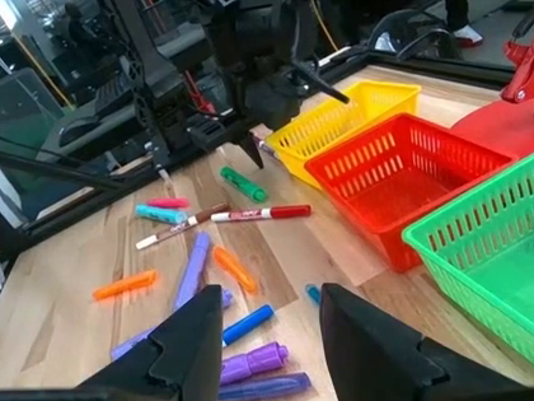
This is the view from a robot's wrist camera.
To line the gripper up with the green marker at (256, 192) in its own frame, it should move 1.3 centimetres to the right and 8.5 centimetres down.
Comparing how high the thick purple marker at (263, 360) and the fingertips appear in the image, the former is lower.
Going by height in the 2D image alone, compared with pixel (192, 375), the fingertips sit higher.
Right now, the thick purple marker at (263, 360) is 20.0 centimetres from the gripper tips.
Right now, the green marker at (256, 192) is 41.3 centimetres from the gripper tips.
